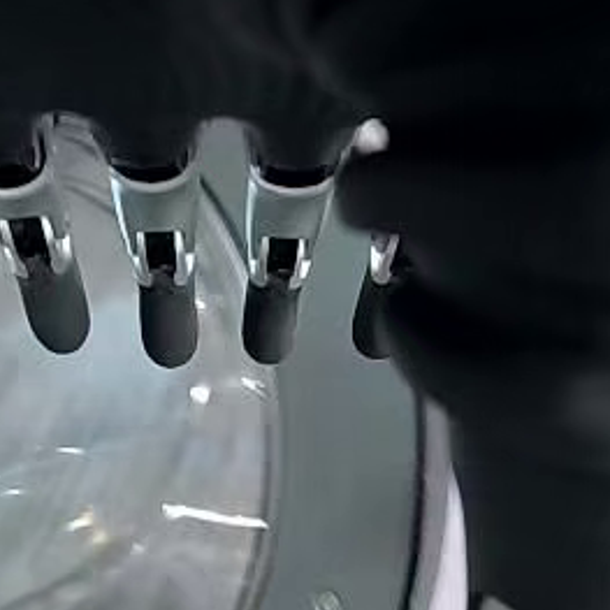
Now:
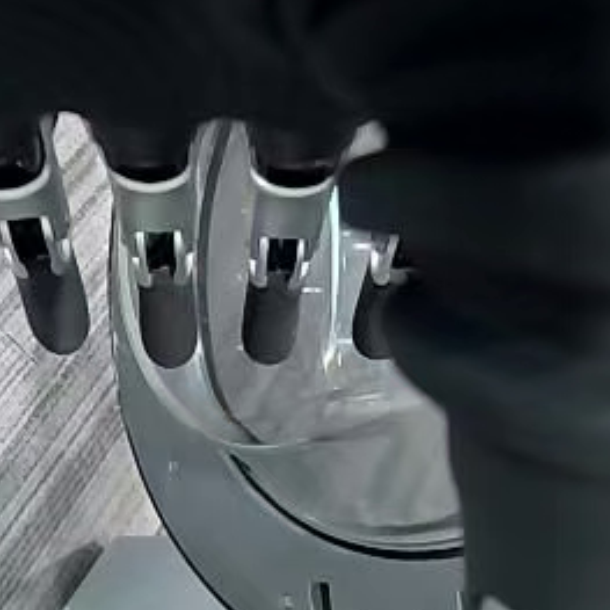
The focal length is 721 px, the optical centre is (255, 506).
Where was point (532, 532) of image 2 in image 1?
on the gripper
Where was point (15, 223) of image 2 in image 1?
on the gripper
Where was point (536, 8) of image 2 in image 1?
on the gripper
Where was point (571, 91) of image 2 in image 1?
on the gripper
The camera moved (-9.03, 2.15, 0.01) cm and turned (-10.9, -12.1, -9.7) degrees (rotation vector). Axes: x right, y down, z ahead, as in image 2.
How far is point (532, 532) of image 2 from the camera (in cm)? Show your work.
Match in image 1: it moves with the camera, so can't triangulate
Depth ≈ 6.6 cm
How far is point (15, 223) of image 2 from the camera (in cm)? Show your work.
Match in image 1: it moves with the camera, so can't triangulate
Depth ≈ 13.4 cm
